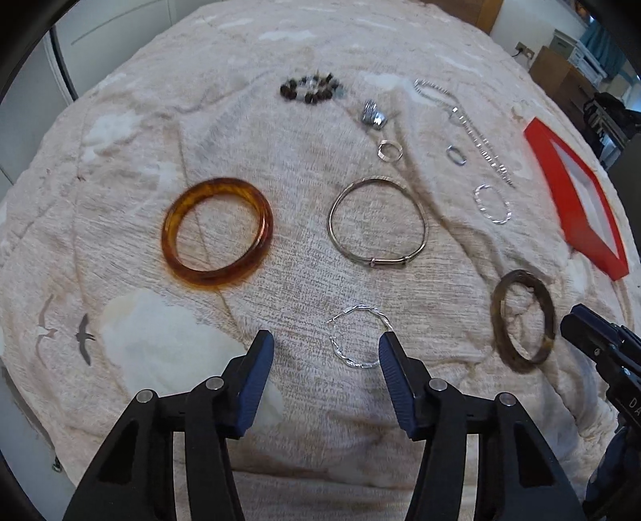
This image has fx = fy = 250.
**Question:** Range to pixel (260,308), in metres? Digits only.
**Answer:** 0.131

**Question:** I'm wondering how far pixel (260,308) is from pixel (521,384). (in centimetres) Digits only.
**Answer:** 18.4

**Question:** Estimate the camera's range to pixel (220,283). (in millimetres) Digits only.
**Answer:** 134

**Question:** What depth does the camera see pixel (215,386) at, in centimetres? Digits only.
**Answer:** 7.1

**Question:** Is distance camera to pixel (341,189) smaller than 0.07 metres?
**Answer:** no

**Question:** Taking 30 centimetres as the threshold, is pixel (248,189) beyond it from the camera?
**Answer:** no

